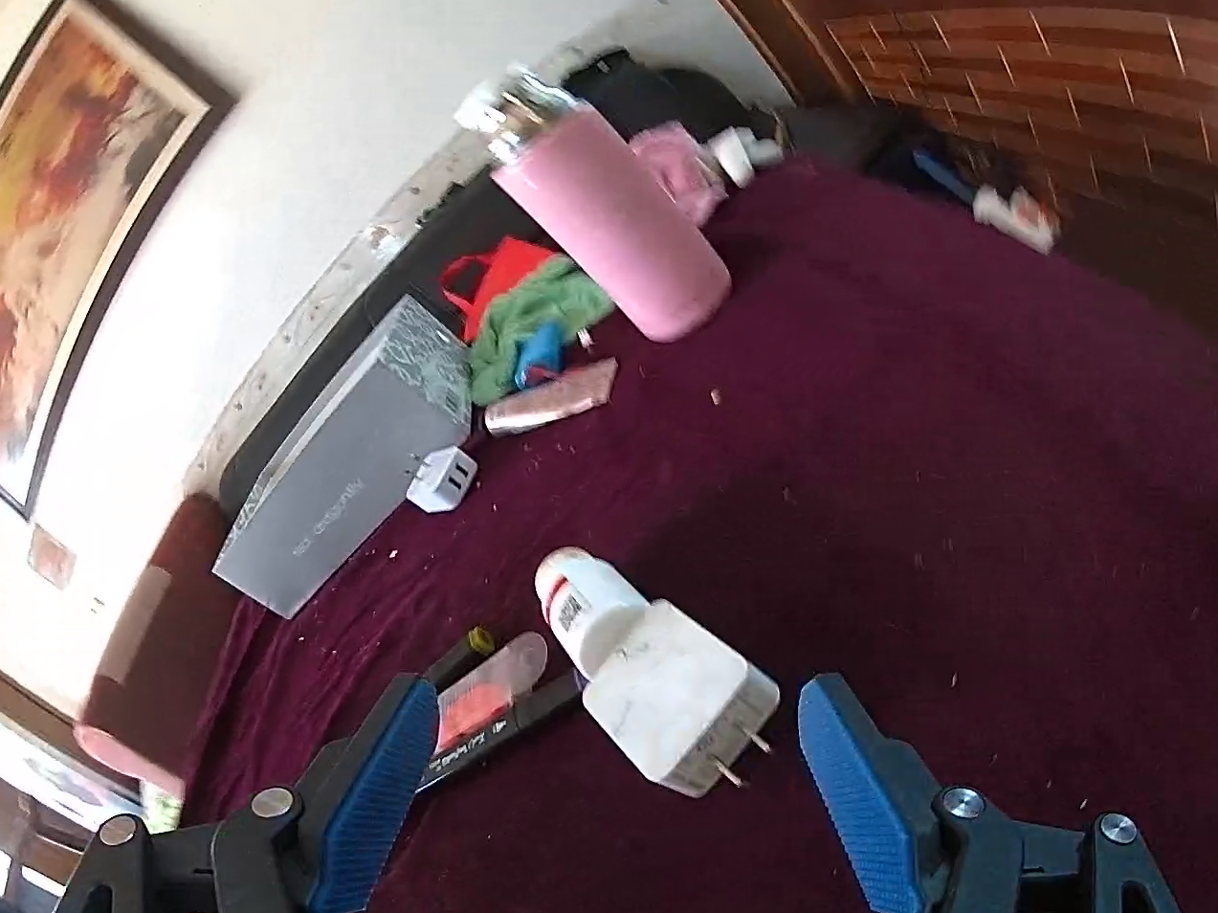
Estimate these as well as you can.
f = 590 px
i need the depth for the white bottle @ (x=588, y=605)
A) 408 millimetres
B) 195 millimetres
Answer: B
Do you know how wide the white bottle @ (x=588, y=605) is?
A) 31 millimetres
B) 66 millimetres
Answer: A
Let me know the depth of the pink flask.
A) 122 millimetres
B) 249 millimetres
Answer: B
